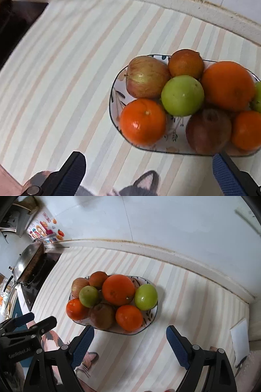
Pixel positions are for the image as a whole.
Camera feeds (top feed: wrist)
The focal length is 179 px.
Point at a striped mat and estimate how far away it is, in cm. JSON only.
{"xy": [60, 68], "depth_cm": 32.6}
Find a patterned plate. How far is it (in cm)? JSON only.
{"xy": [115, 92], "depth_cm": 27.8}
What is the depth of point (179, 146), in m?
0.26
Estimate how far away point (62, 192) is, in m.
0.08
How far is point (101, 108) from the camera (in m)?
0.30
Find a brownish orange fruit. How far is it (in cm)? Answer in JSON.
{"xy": [186, 64], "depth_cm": 24.6}
